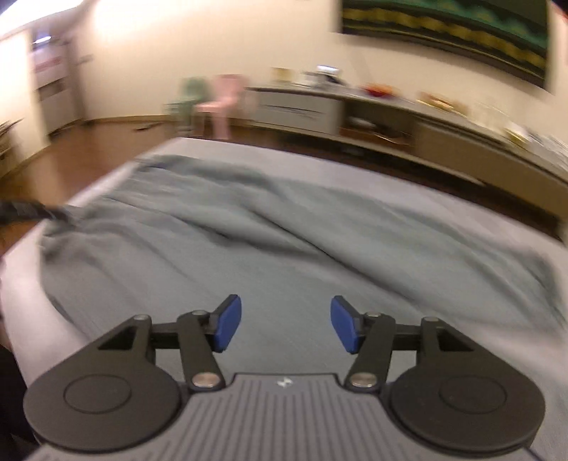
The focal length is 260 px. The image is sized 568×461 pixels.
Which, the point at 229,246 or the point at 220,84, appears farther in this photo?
the point at 220,84

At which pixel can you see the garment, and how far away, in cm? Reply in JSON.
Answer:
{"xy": [249, 227], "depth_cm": 34.5}

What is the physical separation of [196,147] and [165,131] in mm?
2159

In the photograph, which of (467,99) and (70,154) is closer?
(467,99)

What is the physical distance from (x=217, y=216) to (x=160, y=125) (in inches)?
112.05

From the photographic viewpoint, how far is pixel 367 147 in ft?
4.86

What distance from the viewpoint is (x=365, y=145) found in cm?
148.3

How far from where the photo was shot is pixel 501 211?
3.958 feet

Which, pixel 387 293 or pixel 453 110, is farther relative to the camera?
pixel 453 110

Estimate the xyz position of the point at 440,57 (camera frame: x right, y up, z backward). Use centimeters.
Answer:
(96.8, 118.4, -114.5)

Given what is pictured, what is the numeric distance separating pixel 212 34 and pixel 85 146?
6.466 feet

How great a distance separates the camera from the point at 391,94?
1398 mm

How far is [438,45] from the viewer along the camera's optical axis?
1.05m

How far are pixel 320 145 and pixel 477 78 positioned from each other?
122.9 cm

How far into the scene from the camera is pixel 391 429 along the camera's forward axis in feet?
0.14

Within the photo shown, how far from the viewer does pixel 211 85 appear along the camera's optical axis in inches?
82.10

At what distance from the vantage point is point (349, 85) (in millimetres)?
1582

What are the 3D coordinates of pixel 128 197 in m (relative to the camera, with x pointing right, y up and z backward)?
(-0.308, 0.095, -0.450)
